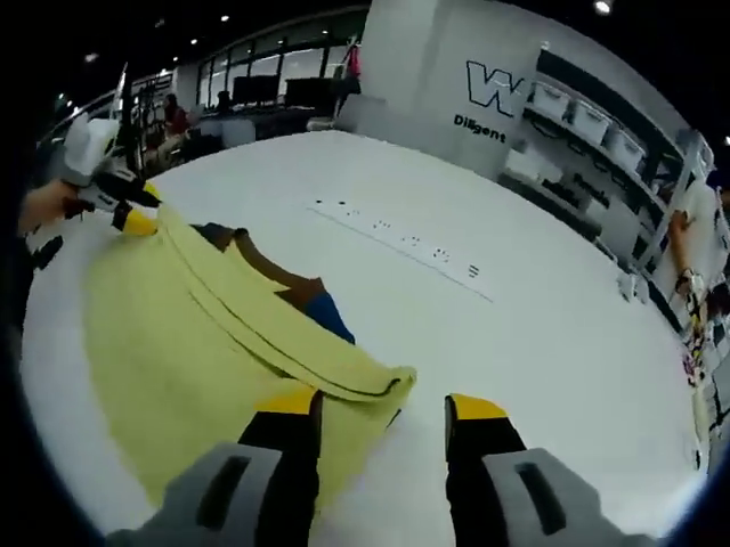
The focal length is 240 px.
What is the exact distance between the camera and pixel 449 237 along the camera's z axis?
326mm

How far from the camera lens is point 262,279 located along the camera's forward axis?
0.645ft

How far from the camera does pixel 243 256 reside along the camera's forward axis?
0.212 meters

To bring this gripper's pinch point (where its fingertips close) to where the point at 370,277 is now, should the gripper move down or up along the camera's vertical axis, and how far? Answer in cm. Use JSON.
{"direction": "up", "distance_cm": 6.2}

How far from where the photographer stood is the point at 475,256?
0.990 ft

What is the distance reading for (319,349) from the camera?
144 mm

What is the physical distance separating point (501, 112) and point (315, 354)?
8.308 ft

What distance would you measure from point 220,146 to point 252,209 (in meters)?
2.309

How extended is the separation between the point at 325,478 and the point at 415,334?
13.0 cm

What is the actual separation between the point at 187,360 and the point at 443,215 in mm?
384

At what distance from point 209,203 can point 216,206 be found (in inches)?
0.94

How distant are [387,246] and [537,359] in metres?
0.208

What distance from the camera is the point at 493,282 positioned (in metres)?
0.270

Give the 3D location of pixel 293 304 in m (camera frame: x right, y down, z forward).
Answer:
(-0.067, 0.016, 0.183)

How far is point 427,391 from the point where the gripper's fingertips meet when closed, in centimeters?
4.4

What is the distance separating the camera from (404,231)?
30.8 centimetres

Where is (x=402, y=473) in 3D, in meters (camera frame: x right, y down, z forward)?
(0.014, 0.115, 0.113)

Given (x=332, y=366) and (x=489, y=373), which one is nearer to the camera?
(x=332, y=366)

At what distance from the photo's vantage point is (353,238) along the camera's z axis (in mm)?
275

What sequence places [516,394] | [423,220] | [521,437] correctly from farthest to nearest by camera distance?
[423,220]
[516,394]
[521,437]

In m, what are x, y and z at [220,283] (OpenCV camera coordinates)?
(-0.138, -0.001, 0.178)

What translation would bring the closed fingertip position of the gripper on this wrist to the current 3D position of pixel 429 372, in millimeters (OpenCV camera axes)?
(27, 11, 43)

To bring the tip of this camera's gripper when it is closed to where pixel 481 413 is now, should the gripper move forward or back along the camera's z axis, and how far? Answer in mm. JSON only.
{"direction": "back", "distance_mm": 48}

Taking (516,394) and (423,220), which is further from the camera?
(423,220)

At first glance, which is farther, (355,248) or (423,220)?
(423,220)

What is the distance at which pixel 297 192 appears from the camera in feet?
1.127

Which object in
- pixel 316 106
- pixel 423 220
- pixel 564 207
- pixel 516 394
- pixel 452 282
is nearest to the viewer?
pixel 516 394
